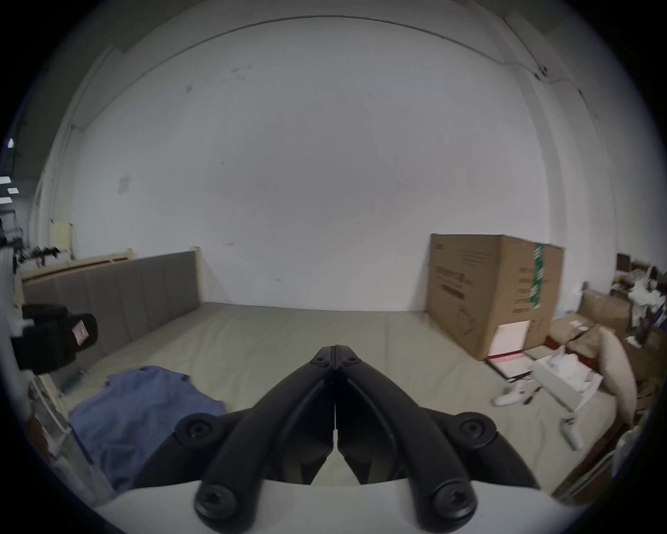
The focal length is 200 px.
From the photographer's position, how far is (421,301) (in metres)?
1.157

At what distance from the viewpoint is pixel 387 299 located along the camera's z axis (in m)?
1.158

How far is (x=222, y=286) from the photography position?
116.4 centimetres

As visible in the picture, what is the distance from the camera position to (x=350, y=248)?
1.121 meters

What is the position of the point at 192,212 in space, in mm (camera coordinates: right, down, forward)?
(-961, -372, 1098)

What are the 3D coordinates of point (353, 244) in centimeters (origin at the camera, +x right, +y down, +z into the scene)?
(11.2, -13.0, 111.8)

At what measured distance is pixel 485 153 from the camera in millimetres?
963

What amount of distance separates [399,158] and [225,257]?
1238 mm

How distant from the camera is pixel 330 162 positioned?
3.443ft

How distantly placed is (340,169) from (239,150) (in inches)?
26.53

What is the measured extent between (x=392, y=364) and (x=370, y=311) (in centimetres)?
52.9

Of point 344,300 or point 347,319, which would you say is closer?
point 347,319

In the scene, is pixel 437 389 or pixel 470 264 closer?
pixel 437 389

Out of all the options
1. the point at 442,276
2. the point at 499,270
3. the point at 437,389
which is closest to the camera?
the point at 437,389

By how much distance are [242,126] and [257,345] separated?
133.1cm

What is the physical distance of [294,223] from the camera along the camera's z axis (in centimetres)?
110.5

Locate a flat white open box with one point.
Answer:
(566,379)

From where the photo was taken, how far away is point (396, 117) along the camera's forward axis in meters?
0.987
